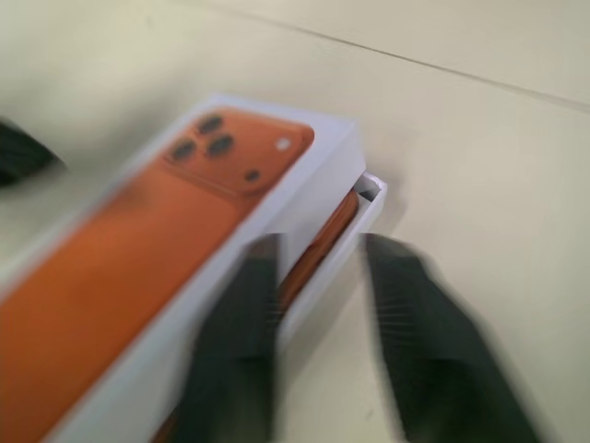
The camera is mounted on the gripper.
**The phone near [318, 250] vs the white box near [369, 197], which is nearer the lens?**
the phone

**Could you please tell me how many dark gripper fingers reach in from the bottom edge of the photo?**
Two gripper fingers.

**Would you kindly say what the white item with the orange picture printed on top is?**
It is the packaging box for a phone.

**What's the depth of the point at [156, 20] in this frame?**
approximately 312 mm

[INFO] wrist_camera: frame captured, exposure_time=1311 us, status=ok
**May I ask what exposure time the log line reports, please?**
The reported exposure time is 1311 us.

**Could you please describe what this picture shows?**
A slightly blurry close-up shows a white phone box with an orange phone pictured on its lid, partly open on a pale surface, with two dark gripper fingers in front of it.

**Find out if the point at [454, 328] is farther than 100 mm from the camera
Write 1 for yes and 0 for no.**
0

